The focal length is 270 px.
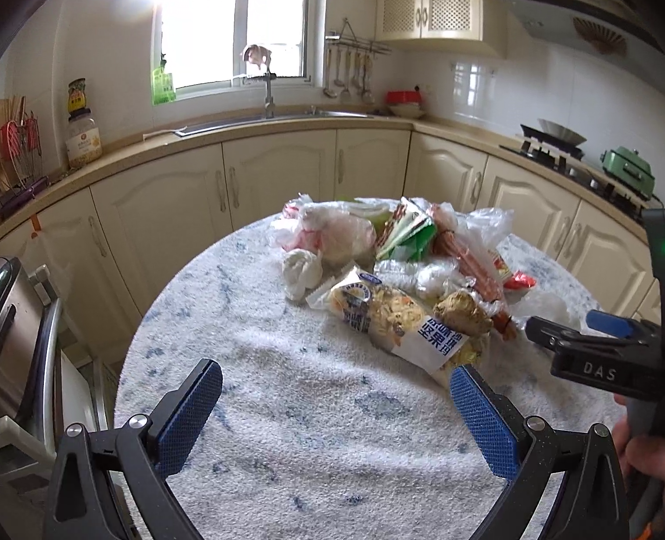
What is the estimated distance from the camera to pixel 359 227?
0.291m

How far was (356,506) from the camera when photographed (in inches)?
4.52

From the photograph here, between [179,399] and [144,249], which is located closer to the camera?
[179,399]

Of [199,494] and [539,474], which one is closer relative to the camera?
[539,474]

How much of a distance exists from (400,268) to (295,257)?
0.310 feet

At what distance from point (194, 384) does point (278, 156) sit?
88.6 centimetres

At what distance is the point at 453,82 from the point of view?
1.311 m

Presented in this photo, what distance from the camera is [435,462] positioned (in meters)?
0.136

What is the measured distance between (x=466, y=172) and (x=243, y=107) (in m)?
1.044

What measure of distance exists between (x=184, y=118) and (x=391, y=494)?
1394mm

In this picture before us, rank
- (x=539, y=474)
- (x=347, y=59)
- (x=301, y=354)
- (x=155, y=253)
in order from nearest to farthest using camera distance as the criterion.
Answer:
(x=539, y=474) < (x=301, y=354) < (x=155, y=253) < (x=347, y=59)

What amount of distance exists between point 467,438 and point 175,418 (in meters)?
0.177

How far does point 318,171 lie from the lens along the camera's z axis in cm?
97.8

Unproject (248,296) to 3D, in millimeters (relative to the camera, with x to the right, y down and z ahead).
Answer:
(-82, 25, 263)

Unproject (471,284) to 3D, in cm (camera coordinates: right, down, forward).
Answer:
(12.7, 1.1, 23.2)

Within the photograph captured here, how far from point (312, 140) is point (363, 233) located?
740mm

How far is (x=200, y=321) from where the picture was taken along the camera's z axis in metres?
0.230

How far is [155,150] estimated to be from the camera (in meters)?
0.617

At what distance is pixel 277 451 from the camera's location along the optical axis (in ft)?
0.467

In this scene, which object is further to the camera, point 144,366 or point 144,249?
point 144,249

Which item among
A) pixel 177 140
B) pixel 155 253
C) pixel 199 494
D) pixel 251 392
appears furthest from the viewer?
pixel 155 253

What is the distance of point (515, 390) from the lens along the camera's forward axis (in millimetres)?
177

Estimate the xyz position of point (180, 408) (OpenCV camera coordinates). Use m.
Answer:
(-0.049, 0.044, 0.072)
